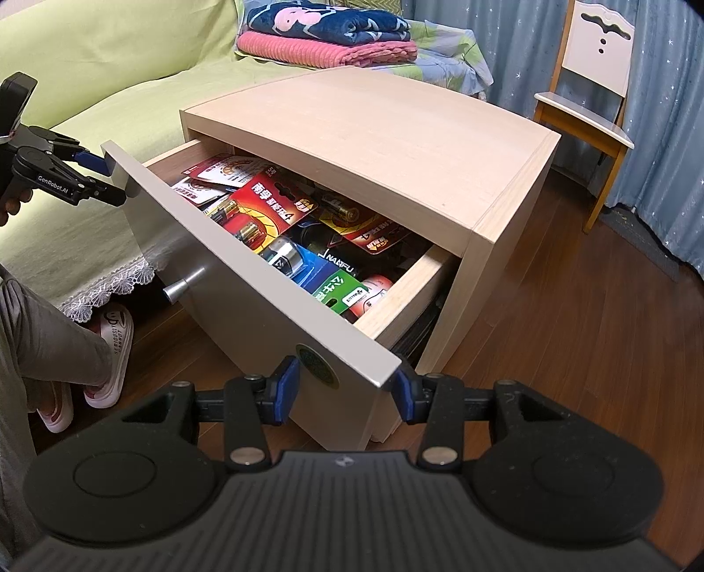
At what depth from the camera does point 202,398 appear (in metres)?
0.084

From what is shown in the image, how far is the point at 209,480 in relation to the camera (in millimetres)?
46

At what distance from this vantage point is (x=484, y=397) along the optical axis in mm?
84

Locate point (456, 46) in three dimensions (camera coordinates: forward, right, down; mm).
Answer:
(1194, 530, -1082)

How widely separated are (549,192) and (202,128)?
53.71 inches

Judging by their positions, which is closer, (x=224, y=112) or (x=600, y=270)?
(x=224, y=112)

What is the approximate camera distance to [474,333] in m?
0.725

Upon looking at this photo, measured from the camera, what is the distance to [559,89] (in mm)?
1084

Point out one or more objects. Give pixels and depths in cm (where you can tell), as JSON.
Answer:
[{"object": "red pack", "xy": [273, 207], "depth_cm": 29.5}, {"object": "wooden chair", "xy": [590, 110]}]

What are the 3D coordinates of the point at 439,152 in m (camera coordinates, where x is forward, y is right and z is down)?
(0.267, 0.086, -0.110)

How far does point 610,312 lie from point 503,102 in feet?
3.605

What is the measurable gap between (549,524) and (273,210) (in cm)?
29.5

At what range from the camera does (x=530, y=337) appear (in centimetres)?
71.7

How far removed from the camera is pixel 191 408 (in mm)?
76

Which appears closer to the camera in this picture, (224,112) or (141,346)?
(224,112)

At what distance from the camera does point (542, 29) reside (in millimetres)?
954

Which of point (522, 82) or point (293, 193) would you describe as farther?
point (522, 82)

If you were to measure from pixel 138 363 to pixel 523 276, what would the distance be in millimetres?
1030
